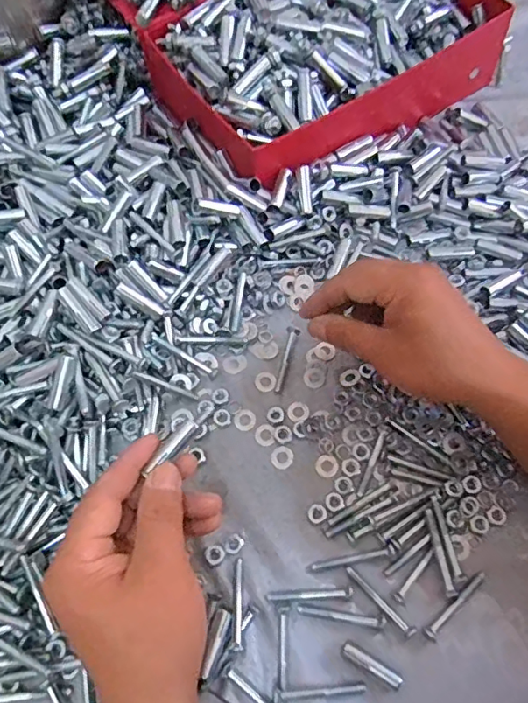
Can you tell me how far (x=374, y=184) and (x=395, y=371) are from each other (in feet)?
0.672

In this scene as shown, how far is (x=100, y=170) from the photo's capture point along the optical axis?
1.627 ft

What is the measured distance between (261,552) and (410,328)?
18.0 cm

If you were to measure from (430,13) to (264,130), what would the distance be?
0.840 ft

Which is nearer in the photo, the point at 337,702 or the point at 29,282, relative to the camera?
the point at 337,702

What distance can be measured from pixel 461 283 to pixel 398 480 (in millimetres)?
179

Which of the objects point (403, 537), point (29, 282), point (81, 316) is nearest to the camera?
point (403, 537)

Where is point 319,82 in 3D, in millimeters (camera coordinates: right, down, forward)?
(47, -227, 452)

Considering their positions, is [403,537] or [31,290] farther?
[31,290]

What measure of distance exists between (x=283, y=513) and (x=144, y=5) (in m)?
0.445

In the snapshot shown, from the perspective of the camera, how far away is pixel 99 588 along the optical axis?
260 mm

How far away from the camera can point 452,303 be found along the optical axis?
0.321 meters

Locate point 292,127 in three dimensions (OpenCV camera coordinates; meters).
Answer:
(0.024, -0.183, 0.438)

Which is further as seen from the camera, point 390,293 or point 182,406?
point 182,406

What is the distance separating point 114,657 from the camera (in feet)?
0.839

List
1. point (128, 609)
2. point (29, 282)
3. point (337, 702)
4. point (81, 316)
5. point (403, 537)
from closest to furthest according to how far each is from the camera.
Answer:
point (128, 609)
point (337, 702)
point (403, 537)
point (81, 316)
point (29, 282)

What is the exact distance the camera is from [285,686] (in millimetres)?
323

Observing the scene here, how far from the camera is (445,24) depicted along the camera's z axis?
20.12 inches

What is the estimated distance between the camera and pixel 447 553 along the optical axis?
0.344 m

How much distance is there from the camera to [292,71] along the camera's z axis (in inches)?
17.66

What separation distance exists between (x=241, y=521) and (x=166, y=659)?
11.9cm

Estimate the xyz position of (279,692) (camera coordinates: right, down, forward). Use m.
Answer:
(0.010, 0.203, 0.315)

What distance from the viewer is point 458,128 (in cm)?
50.7
